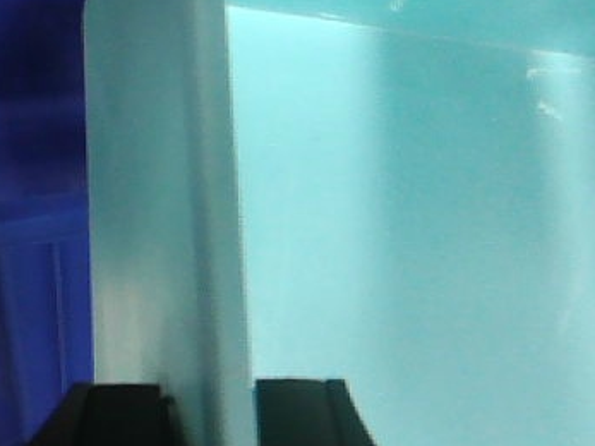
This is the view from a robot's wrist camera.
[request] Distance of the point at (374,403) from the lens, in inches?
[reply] 8.7 in
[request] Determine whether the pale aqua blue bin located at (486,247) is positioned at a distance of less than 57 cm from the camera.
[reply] Yes
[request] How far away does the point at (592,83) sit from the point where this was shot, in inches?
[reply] 11.0 in
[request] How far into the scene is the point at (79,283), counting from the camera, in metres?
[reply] 0.386 m
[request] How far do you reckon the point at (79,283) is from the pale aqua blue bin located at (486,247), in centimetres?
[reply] 21.2 cm
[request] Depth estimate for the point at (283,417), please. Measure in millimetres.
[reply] 99 mm
